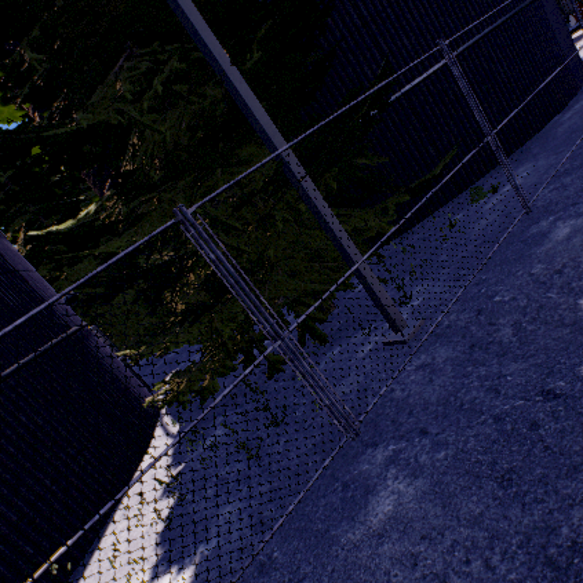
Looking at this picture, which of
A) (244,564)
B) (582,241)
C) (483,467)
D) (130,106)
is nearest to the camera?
(483,467)

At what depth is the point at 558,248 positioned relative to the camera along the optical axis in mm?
5734

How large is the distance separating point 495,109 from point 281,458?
10555mm

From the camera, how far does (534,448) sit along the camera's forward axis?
11.5 ft

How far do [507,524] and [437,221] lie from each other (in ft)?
28.0

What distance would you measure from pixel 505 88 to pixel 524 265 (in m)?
7.81

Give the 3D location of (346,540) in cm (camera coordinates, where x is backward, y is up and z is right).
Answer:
(-375, -222, 50)

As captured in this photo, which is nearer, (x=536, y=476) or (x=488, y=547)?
(x=488, y=547)

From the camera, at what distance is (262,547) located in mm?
4256

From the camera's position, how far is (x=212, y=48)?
5.61 meters

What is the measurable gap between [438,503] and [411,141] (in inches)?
381

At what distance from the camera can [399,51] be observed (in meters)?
10.8

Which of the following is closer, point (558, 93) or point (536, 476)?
point (536, 476)

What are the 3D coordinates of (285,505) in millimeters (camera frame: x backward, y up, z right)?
(-4763, -2371, -38)

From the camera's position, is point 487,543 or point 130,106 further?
point 130,106

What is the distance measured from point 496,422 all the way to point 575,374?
92cm

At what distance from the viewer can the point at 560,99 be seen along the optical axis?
12269 mm

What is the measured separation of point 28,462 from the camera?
286 inches

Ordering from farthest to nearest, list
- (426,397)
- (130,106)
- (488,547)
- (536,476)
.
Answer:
(130,106) → (426,397) → (536,476) → (488,547)

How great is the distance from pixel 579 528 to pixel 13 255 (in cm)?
1215

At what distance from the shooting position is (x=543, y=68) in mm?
12060

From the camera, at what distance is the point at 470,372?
15.7ft

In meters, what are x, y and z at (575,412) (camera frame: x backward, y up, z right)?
(-3.61, -1.07, 2.51)
